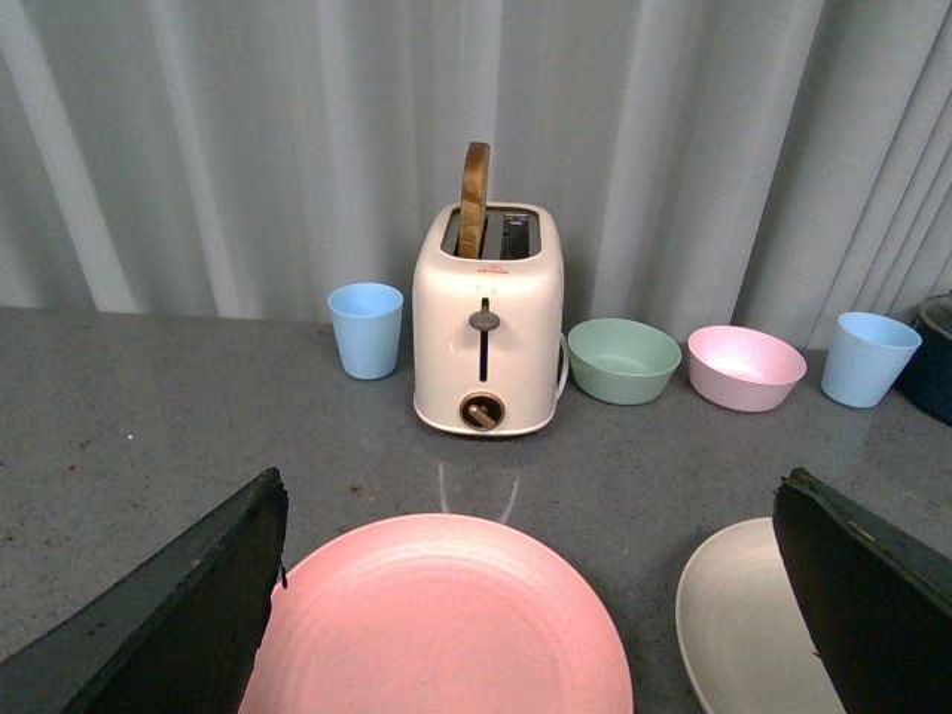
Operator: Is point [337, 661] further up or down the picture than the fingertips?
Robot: In the picture, point [337, 661] appears further down.
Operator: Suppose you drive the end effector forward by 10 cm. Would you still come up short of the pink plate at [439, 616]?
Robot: Yes.
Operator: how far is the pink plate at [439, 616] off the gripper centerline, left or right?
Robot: For the pink plate at [439, 616]: 3.2 cm left.
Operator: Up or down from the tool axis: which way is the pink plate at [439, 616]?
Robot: It's down.
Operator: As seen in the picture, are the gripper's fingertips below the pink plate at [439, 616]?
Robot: No.
